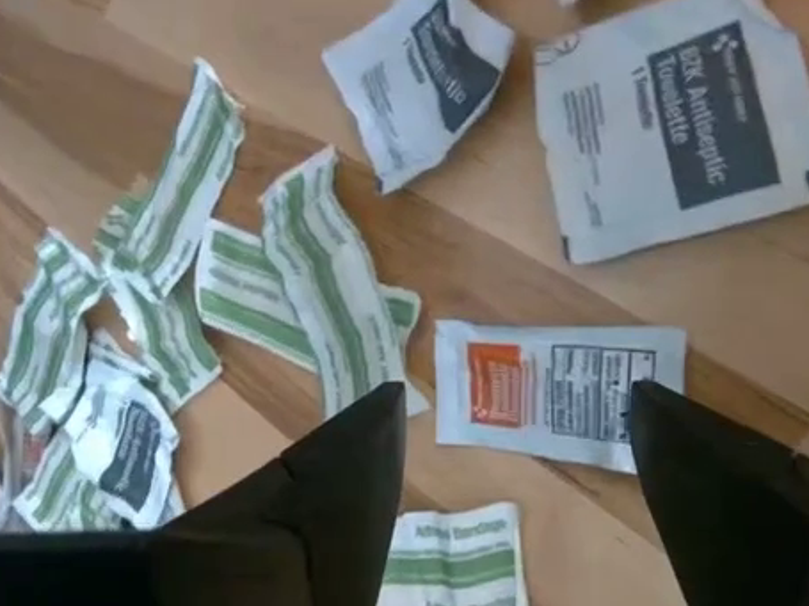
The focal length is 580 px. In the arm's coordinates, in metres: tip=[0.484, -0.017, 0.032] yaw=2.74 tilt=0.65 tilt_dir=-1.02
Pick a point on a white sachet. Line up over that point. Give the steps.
White sachet: at (534, 382)
Where the gripper would land: (585, 382)
Offset right in the picture ≈ -0.014 m
Offset up in the picture ≈ -0.001 m
Picture right, in the arm's axes = (cos(yaw), sin(yaw)) = (cos(2.74), sin(2.74)) = (-0.920, 0.391)
Picture up, in the arm's axes = (-sin(yaw), cos(yaw)) = (-0.391, -0.920)
Move = offset right · picture right + offset up · picture up = -0.014 · (-0.920, 0.391) + (-0.001) · (-0.391, -0.920) = (0.013, -0.005) m
Goal = tip + move = (0.484, -0.017) + (0.013, -0.005) = (0.497, -0.022) m
Length of the move = √(0.013² + (-0.005)²) = 0.014 m
Lined up to begin with (within 0.02 m)? 0.014 < 0.02, so yes
